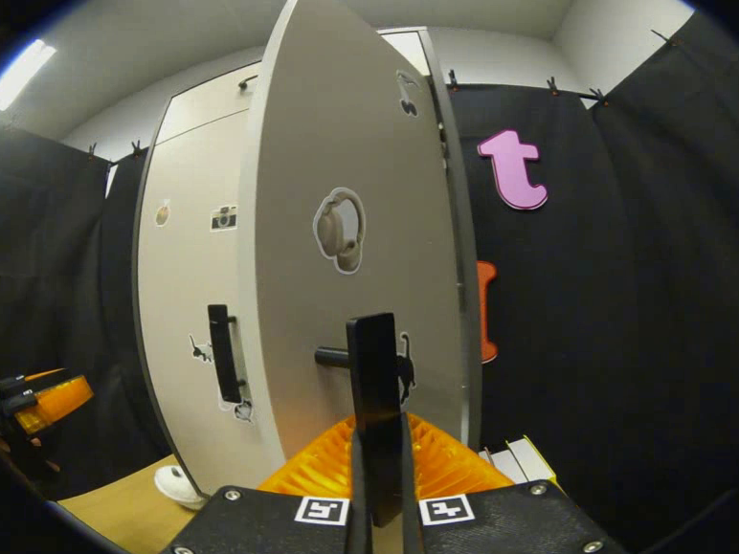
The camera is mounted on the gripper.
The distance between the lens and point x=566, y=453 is 27.6 inches.
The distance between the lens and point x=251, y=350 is 5.8 inches.
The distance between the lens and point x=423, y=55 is 14.2 inches.
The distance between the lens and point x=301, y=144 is 7.0 inches.
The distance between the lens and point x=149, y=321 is 16.4 inches.
